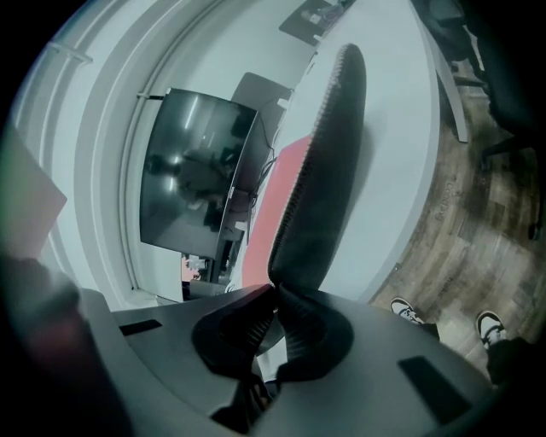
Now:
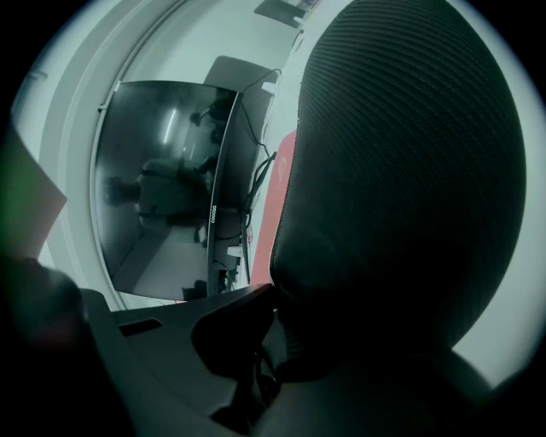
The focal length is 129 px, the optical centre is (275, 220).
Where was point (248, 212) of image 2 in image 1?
[255, 196]
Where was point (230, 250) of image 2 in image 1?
[238, 224]
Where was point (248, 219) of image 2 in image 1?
[254, 201]
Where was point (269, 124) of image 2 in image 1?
[279, 132]
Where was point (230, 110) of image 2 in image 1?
[251, 124]
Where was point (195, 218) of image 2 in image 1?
[217, 194]
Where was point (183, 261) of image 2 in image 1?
[203, 224]
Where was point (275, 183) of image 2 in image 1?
[273, 180]
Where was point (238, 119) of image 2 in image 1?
[256, 130]
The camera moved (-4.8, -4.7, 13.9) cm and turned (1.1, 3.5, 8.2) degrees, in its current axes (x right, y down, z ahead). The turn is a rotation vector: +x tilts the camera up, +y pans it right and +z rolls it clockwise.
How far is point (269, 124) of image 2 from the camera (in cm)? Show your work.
Same point in image 1: (279, 132)
Lens distortion: too large to triangulate
Depth ≈ 36.7 cm
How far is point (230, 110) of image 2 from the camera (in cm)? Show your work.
Same point in image 1: (251, 124)
Lens distortion: too large to triangulate
Depth ≈ 24.5 cm
